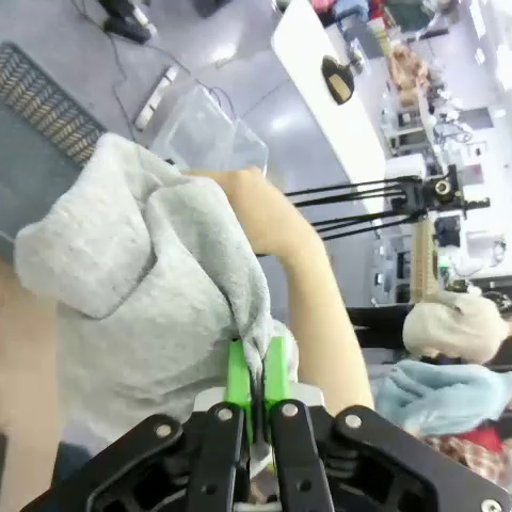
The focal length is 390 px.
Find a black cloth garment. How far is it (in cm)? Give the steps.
Position in the image: (380, 324)
Endpoints: (380, 307), (380, 347)
Apparent size = 347 − 307 = 40 px
True size ≈ 29.9 cm
Distance = focal length × true size / apparent size = 390 × 29.9 / 40 = 291.5 cm
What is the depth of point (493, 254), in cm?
661.0
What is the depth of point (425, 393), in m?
1.528
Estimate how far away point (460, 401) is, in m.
1.424
